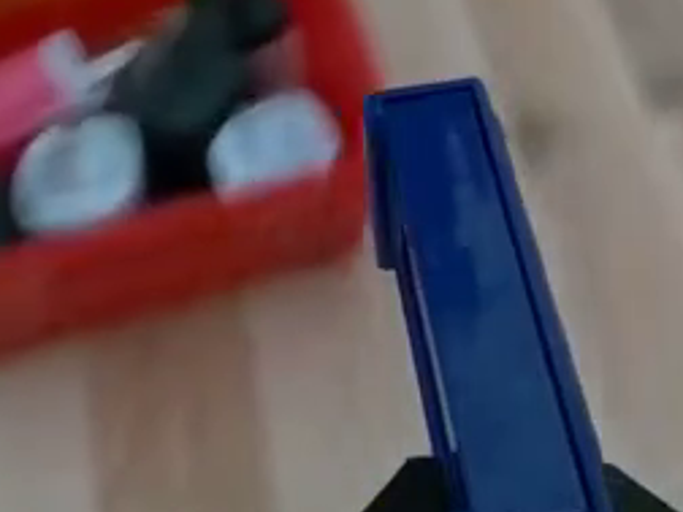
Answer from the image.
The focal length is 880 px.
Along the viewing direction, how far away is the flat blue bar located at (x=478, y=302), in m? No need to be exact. 0.09 m
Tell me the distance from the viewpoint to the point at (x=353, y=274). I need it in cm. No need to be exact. 25 cm
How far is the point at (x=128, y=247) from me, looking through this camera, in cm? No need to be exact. 21 cm
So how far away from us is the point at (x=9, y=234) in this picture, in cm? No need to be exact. 23 cm
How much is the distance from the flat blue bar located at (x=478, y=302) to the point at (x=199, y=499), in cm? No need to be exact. 15 cm
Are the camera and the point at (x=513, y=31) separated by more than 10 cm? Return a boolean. true
